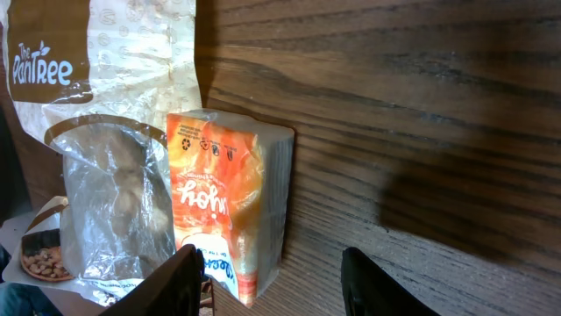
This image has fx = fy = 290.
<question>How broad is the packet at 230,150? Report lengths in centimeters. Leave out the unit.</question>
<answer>5.0</answer>
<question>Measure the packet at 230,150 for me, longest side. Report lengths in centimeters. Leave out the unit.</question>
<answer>7.0</answer>
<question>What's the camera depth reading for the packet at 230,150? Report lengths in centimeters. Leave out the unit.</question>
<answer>10.1</answer>
